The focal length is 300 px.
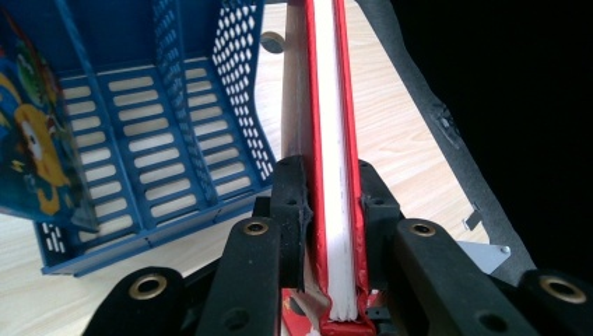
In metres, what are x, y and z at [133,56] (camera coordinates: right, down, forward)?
(-0.230, -0.158, 0.430)

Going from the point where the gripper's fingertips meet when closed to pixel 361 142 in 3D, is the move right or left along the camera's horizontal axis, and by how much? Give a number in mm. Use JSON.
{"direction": "right", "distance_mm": 109}

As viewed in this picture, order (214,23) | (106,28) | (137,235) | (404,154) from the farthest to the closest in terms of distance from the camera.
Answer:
(404,154) → (214,23) → (106,28) → (137,235)

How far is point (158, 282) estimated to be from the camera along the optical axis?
60 mm

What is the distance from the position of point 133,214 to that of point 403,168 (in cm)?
44.5

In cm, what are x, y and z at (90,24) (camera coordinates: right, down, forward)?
(-24.0, -16.7, 35.2)

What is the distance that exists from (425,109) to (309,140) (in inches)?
58.98

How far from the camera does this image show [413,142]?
1.933 feet

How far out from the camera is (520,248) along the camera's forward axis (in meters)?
1.326

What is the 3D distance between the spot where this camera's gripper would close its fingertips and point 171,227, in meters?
0.258

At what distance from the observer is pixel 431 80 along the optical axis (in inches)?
53.96

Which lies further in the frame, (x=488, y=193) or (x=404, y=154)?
(x=488, y=193)

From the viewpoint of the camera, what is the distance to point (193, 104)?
0.459 metres

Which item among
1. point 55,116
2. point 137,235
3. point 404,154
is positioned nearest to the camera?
point 137,235

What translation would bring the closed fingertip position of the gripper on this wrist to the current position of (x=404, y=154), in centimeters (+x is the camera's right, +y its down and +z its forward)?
(19.7, -3.1, 45.8)

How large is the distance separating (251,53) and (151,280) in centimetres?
32.8

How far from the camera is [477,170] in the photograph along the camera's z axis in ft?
4.449

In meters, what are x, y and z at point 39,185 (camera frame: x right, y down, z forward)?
(-0.211, 0.015, 0.248)

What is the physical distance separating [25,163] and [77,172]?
0.400ft

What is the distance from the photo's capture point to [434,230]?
0.074 meters

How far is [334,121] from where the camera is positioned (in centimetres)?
9.4

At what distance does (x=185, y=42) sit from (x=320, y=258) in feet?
1.492

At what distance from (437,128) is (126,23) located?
136.4 centimetres

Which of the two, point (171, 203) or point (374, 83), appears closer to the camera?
point (171, 203)

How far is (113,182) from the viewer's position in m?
0.388

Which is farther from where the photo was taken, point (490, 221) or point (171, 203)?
point (490, 221)

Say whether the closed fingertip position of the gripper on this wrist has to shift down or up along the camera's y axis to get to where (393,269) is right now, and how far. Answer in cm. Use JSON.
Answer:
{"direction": "down", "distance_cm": 1.9}
